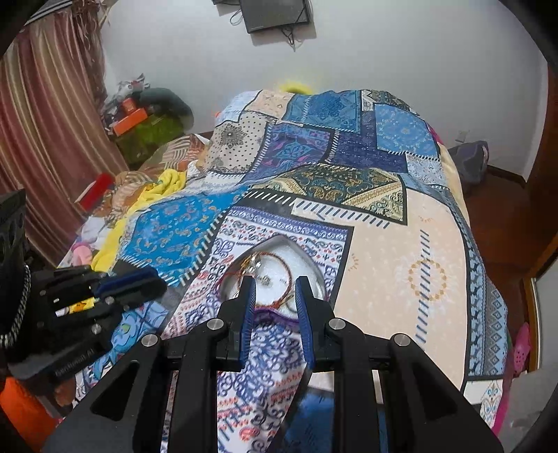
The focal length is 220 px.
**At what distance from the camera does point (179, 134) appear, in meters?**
Approx. 1.609 m.

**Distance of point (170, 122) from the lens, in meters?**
Approx. 1.475 m.

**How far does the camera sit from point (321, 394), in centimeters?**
Approx. 13.5 cm.

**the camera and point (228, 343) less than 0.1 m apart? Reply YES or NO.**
YES.

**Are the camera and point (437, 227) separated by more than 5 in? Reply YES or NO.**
YES.

